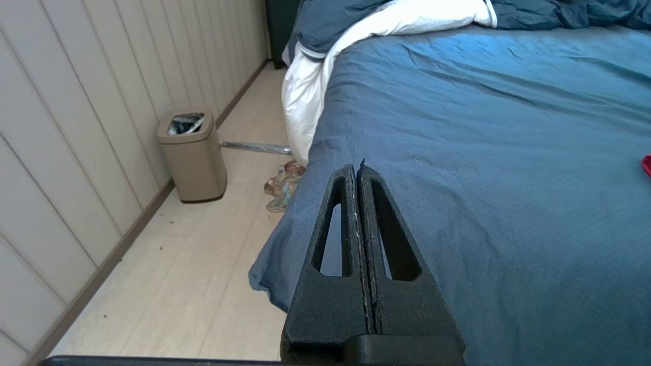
the spot at <200, 80> camera depth - 125.3 centimeters.
Distance (the spot at <81, 168>, the spot at <199, 85>) - 59.7 centimeters.
depth to the spot at <246, 107> - 152.6 centimeters.
depth reading for the spot at <199, 85> - 124.8 centimeters.
the spot at <81, 168> z distance from camera - 76.7 centimeters.
estimated depth of the spot at <365, 23> - 82.3 centimeters.
the spot at <600, 134> depth (from camera) - 47.5 centimeters.
camera range to the spot at <568, 264> - 34.9 centimeters.
